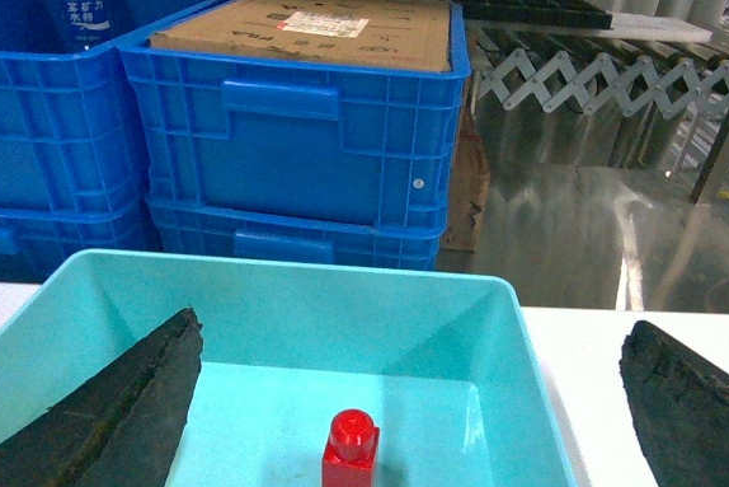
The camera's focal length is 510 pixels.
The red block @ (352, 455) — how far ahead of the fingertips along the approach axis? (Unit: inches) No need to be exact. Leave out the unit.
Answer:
4
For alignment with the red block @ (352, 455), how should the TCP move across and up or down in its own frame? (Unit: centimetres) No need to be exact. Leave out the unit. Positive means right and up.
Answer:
[-2, -20]
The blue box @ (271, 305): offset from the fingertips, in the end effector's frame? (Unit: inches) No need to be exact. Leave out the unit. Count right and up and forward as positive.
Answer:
[-3, -7, 9]
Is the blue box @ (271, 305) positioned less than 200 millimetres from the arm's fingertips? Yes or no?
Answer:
No.
